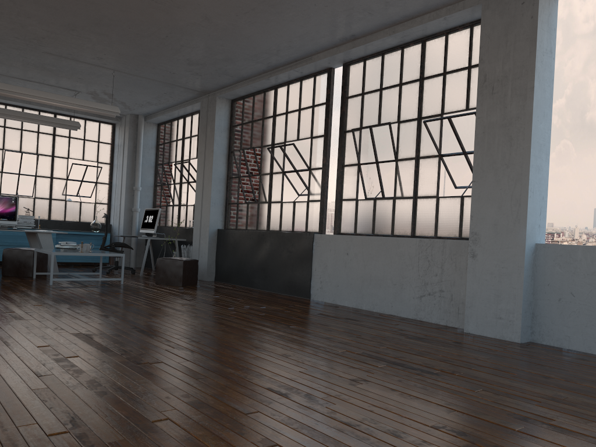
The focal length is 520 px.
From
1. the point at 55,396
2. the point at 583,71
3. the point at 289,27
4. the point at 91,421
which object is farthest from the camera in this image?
the point at 583,71

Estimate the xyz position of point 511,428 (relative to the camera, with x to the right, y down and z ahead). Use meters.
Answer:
(0.97, 0.86, 2.34)

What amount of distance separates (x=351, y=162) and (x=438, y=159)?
4.43 feet

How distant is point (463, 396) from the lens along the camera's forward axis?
2.81 meters

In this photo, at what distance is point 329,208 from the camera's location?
1612 inches

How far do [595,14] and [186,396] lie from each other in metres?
35.4

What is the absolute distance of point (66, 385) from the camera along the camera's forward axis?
8.56ft

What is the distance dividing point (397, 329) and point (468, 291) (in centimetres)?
78

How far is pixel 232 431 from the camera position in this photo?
212cm

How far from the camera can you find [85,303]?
17.9 feet

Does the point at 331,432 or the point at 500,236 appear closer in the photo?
the point at 331,432

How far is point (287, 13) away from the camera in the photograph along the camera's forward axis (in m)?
5.63

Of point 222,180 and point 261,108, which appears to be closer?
point 261,108

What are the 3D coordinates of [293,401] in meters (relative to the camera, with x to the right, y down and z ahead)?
(-0.02, 0.81, 2.55)

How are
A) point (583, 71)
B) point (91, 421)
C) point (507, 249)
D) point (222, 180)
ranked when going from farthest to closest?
point (583, 71), point (222, 180), point (507, 249), point (91, 421)

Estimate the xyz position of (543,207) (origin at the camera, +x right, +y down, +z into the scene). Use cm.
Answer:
(225, -28, 472)

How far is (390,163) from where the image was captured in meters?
6.20

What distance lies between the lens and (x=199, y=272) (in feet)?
29.6

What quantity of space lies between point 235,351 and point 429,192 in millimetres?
3133

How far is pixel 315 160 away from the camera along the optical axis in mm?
7252

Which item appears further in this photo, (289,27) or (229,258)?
(229,258)

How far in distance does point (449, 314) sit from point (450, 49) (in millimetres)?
2855

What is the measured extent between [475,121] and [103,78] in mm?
6241
